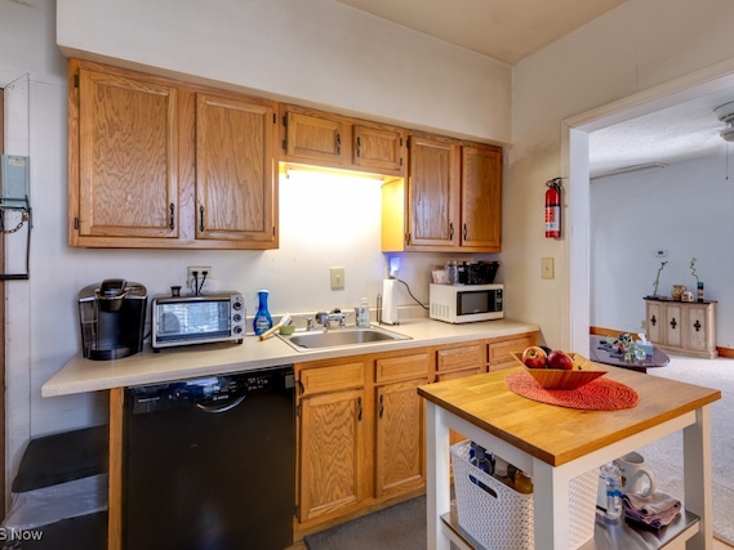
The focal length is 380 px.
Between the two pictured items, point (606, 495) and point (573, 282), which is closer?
point (606, 495)

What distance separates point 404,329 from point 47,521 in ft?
5.95

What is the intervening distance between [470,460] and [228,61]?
6.72ft

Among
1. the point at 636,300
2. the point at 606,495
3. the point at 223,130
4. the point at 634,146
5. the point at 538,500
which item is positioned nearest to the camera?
the point at 538,500

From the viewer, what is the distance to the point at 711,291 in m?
4.87

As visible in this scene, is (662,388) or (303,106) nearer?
(662,388)

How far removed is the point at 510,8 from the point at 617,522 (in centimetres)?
247

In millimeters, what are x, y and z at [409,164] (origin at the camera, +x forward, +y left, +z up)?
(2439, -279, 717)

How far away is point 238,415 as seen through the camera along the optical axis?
1.64m

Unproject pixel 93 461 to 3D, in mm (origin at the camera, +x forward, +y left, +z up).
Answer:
(1564, 1085, -745)

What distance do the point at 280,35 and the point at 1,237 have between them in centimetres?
163

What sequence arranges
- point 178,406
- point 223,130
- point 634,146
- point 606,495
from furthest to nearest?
point 634,146 → point 223,130 → point 178,406 → point 606,495

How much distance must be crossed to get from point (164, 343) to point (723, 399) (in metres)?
4.58

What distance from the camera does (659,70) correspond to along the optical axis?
6.08ft

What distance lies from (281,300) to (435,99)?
1.61 meters

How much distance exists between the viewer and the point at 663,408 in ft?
3.51

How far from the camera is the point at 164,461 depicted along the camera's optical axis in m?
1.52

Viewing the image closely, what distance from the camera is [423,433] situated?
6.87 ft

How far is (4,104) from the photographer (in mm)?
1788

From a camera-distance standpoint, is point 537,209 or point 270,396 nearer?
point 270,396

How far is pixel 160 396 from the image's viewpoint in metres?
1.51

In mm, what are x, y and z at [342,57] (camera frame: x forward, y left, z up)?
(2153, 134, 1233)

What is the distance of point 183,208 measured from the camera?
1892 millimetres
